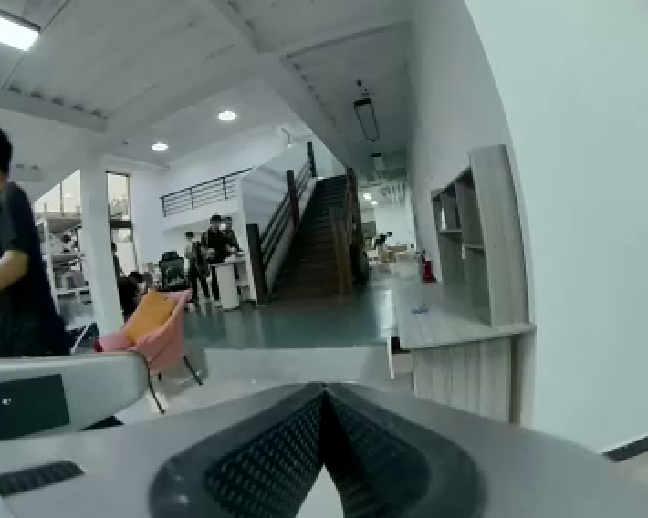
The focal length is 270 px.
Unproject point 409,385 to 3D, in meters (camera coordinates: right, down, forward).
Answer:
(0.602, 0.896, 1.804)

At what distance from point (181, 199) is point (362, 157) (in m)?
3.536

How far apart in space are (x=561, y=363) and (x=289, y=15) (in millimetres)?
2601

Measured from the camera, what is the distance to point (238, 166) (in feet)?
14.919

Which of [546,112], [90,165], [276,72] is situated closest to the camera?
[546,112]

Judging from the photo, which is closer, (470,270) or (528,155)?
(528,155)

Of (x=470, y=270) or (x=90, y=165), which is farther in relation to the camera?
(x=90, y=165)

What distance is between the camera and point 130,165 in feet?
14.789

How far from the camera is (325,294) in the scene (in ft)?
13.568

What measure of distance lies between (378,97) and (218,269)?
3.357 m

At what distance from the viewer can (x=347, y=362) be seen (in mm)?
2025

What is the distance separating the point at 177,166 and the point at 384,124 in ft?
12.676

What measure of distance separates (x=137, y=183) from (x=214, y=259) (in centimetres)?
229.7

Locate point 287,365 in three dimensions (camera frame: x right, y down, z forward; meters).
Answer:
(-0.300, 0.881, 2.185)

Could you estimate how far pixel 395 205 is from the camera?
505.5 cm

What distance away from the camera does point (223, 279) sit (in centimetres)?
417.2

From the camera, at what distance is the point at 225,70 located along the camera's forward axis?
2.024 metres

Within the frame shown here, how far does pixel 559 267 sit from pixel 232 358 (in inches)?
95.70

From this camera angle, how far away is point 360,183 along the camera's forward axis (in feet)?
17.362

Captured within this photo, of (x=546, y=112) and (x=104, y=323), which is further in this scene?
(x=104, y=323)

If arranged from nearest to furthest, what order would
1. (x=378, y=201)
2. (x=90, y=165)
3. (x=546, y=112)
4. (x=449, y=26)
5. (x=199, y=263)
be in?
(x=546, y=112), (x=449, y=26), (x=90, y=165), (x=199, y=263), (x=378, y=201)

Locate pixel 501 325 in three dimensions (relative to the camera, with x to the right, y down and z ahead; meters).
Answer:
(0.594, 0.227, 0.823)

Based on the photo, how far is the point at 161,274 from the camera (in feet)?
14.984
